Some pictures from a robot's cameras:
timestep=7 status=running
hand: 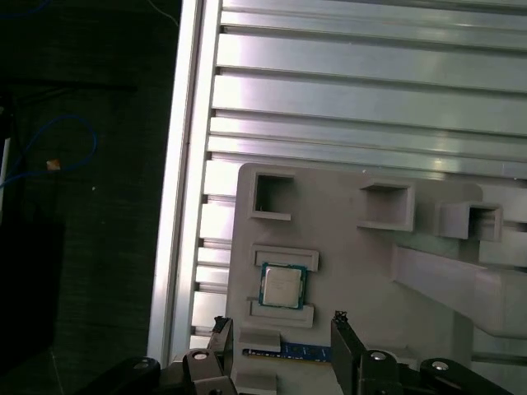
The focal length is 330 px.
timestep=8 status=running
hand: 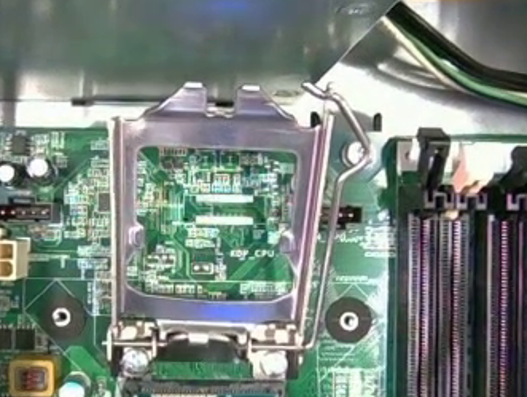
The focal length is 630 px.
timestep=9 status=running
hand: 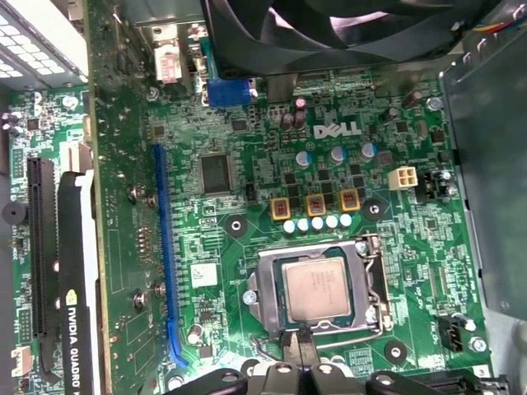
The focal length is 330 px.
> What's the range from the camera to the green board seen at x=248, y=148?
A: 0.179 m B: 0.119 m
A: 0.179 m
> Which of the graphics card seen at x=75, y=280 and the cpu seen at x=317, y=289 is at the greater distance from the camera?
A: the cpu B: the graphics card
A: the cpu
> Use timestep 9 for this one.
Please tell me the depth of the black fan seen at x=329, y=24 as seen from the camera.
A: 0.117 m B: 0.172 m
A: 0.117 m
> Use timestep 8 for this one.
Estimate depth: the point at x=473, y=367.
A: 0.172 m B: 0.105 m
A: 0.172 m
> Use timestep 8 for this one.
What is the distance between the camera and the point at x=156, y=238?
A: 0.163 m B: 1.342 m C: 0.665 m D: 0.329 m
A: 0.163 m
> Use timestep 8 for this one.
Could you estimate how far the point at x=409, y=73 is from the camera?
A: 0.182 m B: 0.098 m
A: 0.182 m
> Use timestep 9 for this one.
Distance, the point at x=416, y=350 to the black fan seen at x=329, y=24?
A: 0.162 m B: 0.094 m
A: 0.162 m
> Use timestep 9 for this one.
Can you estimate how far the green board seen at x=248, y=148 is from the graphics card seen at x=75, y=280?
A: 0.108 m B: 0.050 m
A: 0.108 m
